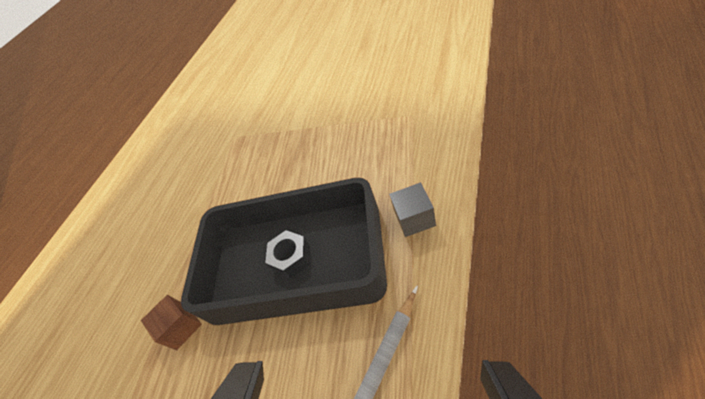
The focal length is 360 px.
- What's the camera depth reading for the tray at (258, 221)?
- approximately 0.409 metres
- Which is nearer to the camera, would you say: the cube at (413, 209) or the marker at (386, 350)?
- the marker
- Which is further into the scene, the point at (411, 259) or the point at (598, 17)?
- the point at (598, 17)
